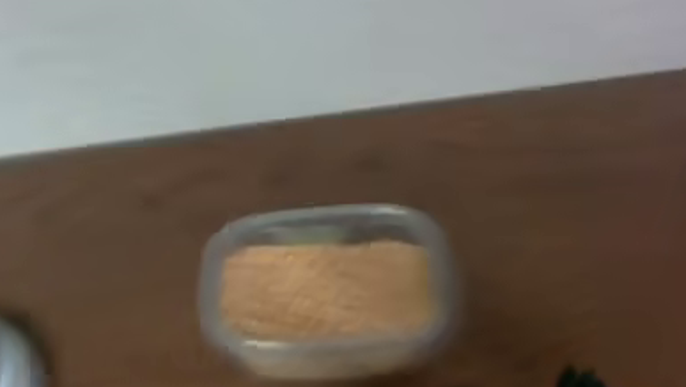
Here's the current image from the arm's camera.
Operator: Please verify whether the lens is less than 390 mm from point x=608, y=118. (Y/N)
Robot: N
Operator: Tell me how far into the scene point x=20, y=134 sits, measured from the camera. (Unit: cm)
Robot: The depth is 57.6 cm.
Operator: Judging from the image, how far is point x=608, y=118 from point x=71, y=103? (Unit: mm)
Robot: 529 mm
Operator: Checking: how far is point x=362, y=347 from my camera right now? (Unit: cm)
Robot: Maybe 33.8 cm.
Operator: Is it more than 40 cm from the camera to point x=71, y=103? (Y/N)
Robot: Y
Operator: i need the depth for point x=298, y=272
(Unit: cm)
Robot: That's 39.8 cm.
